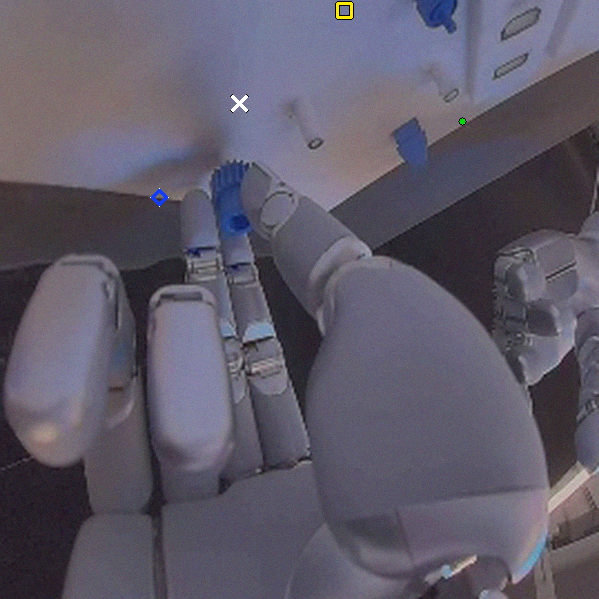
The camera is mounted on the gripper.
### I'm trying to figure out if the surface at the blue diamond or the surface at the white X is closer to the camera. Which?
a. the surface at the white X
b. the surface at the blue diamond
a

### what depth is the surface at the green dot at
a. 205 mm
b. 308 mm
a

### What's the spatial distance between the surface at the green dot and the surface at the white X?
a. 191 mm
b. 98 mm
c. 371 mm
a

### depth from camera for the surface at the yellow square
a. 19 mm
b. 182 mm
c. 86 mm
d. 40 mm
c

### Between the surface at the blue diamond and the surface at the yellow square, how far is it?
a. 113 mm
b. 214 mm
a

